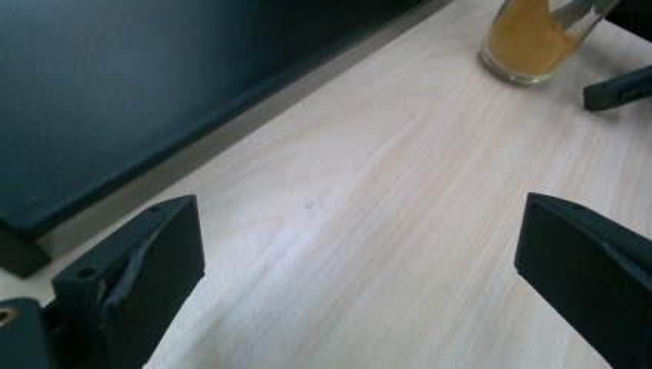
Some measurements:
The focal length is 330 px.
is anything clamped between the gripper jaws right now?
No, nothing there.
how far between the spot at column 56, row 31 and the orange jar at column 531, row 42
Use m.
0.327 m
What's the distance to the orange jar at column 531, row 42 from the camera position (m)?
0.253 m
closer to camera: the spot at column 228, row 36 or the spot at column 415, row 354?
the spot at column 415, row 354
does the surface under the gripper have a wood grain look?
Yes, it's a pale surface with visible wood grain.
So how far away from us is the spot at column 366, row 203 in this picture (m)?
0.186 m
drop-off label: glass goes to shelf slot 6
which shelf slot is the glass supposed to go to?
Slot 6
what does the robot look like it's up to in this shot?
The open gripper is hovering over a wooden tabletop and isn't holding anything, so the exact task isn't clear.
